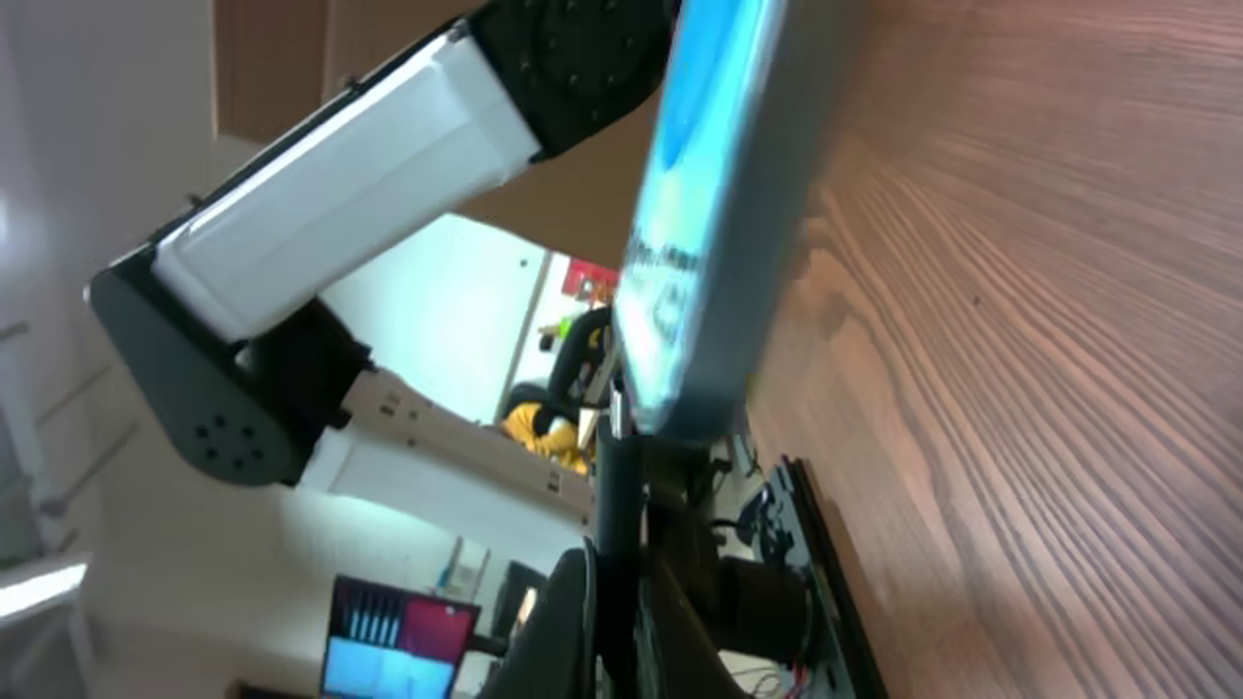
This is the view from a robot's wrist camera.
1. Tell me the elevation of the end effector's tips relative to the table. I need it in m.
0.245
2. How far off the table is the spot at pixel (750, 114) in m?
0.258
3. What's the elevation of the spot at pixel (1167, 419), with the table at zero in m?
0.000
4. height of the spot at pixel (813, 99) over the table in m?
0.254
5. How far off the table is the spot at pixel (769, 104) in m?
0.257
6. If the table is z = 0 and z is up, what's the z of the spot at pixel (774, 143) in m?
0.255
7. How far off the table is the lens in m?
0.270
